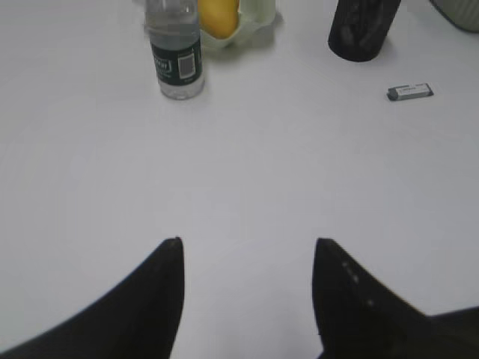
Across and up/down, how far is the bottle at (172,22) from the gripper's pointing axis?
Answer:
The in-plane displacement from the gripper axis to the bottle at (172,22) amounts to 7.6 cm to the left and 7.9 cm up.
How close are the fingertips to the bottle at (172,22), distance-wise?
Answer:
Right now, the bottle at (172,22) is 32.5 cm from the gripper tips.
